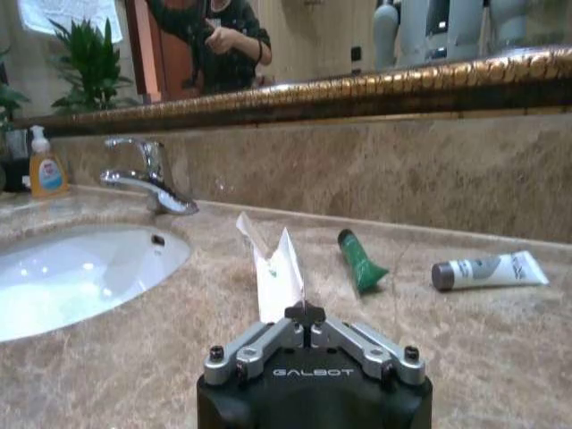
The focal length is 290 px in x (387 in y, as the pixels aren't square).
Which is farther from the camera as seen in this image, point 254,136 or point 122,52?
point 122,52

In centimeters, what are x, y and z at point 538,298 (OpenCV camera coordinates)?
(24.3, 5.7, 28.1)

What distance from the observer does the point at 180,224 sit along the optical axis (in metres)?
0.565

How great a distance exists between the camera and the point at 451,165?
0.414m

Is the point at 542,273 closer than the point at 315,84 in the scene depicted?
Yes

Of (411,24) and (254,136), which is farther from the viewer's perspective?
(411,24)

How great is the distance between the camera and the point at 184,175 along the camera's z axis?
2.317 feet

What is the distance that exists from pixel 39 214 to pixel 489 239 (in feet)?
3.111

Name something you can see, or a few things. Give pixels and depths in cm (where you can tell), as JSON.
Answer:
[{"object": "green tube", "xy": [360, 259], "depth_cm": 33.1}, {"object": "white tube", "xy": [486, 271], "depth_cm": 29.8}, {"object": "crumpled white paper", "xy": [273, 273]}]

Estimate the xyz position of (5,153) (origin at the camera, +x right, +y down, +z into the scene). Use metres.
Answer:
(-0.935, -0.166, 0.956)

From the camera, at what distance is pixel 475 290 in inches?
11.86

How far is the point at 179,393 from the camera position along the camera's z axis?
0.711 ft

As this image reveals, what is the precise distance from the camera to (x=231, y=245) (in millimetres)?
456

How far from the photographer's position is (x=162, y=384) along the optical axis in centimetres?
22.6

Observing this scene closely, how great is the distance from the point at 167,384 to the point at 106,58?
1.277 meters

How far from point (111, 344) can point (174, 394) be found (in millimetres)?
97

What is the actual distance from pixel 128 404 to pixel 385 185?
0.400m

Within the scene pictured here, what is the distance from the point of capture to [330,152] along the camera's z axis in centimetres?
50.5
